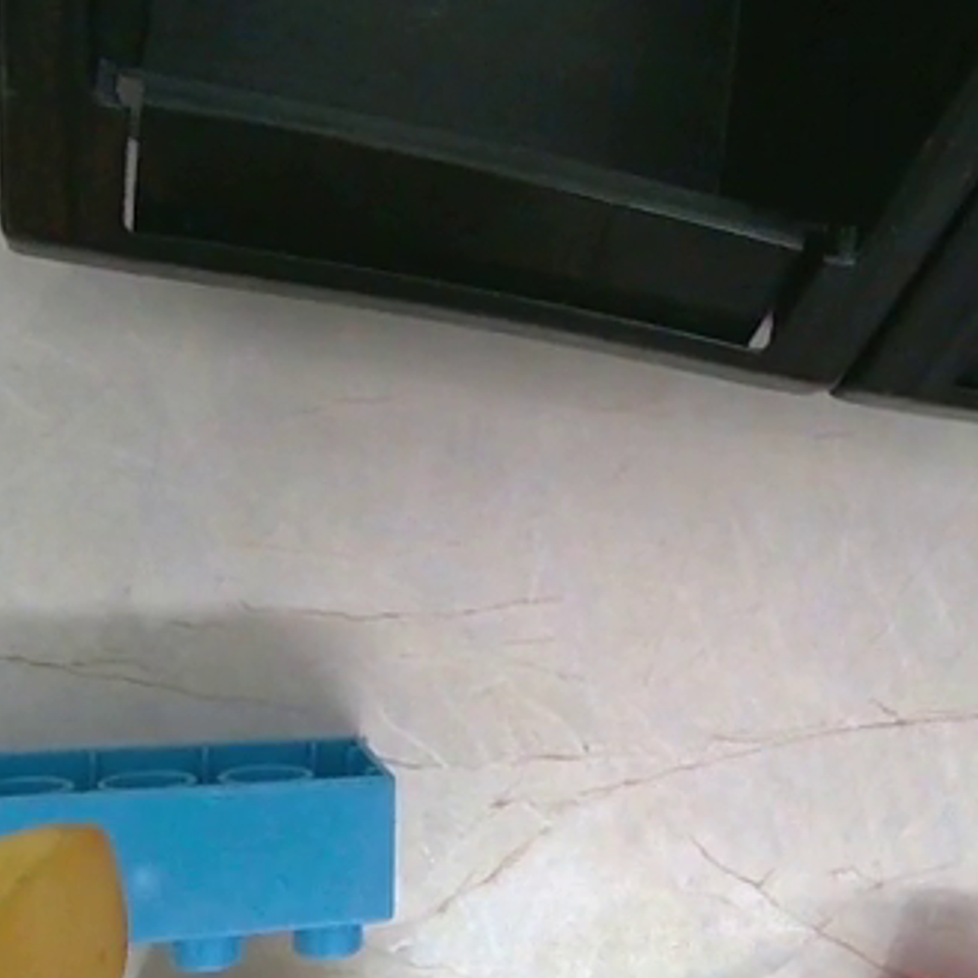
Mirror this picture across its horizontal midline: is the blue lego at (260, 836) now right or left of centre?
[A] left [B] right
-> A
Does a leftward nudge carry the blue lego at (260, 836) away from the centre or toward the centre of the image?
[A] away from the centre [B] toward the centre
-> A
